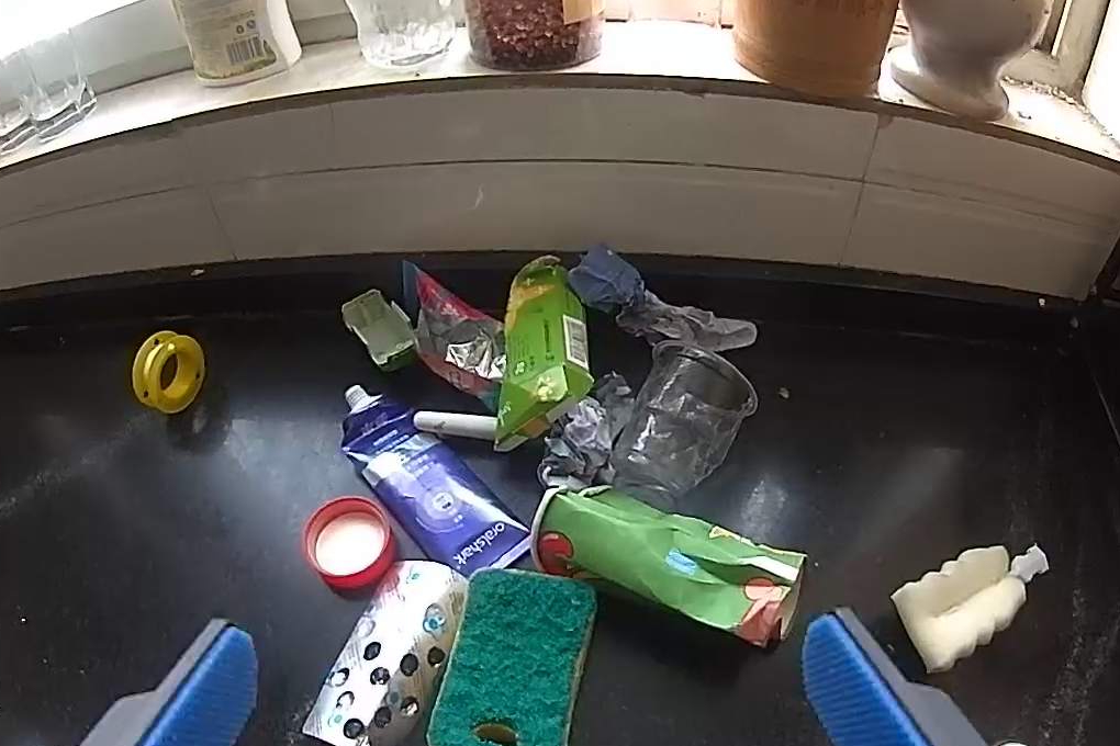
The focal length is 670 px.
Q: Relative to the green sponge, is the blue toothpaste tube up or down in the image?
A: up
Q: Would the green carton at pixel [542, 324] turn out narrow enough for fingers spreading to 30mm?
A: No.
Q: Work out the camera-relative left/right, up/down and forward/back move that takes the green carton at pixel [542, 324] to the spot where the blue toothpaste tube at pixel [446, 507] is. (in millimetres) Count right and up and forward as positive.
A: (-54, -104, -18)
